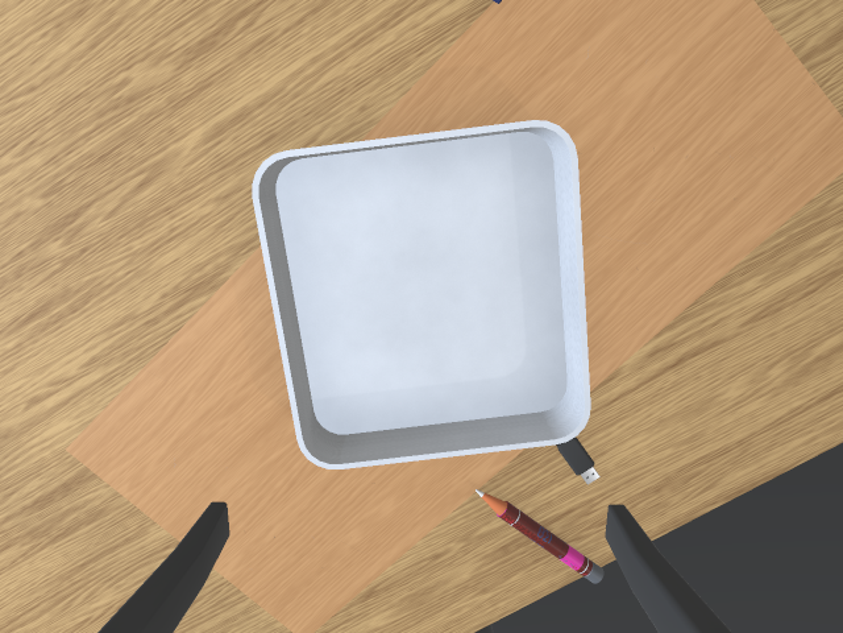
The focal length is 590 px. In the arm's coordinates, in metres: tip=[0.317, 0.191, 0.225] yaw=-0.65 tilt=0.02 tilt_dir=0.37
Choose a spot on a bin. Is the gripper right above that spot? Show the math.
Bin: at (428, 293)
Where the gripper would land: (414, 286)
Offset right in the image ≈ 0.011 m
Offset up in the image ≈ -0.006 m
Image right, in the arm's axes = (cos(yaw), sin(yaw)) = (cos(-0.65), sin(-0.65)) = (0.796, -0.605)
Image up, in the arm's axes = (-sin(yaw), cos(yaw)) = (0.605, 0.796)
Move = offset right × image right + offset up × image up = 0.011 × (0.796, -0.605) + (-0.006) × (0.605, 0.796) = (0.005, -0.011) m
New position = tip + move = (0.317, 0.191) + (0.005, -0.011) = (0.322, 0.180) m
Length of the move = √(0.005² + (-0.011)²) = 0.012 m
Lined up (within 0.02 m)? 0.012 < 0.02, so yes
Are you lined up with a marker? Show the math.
Marker: at (544, 538)
Where the gripper would land: (414, 286)
Offset right in the image ≈ 0.106 m
Offset up in the image ≈ -0.206 m
Image right, in the arm's axes = (cos(yaw), sin(yaw)) = (cos(-0.65), sin(-0.65)) = (0.796, -0.605)
Image up, in the arm's axes = (-sin(yaw), cos(yaw)) = (0.605, 0.796)
Move = offset right × image right + offset up × image up = 0.106 × (0.796, -0.605) + (-0.206) × (0.605, 0.796) = (-0.040, -0.228) m
New position = tip + move = (0.317, 0.191) + (-0.040, -0.228) = (0.277, -0.037) m
Length of the move = √((-0.040)² + (-0.228)²) = 0.231 m
Lined up (within 0.02 m)? 0.231 ≥ 0.02, so no
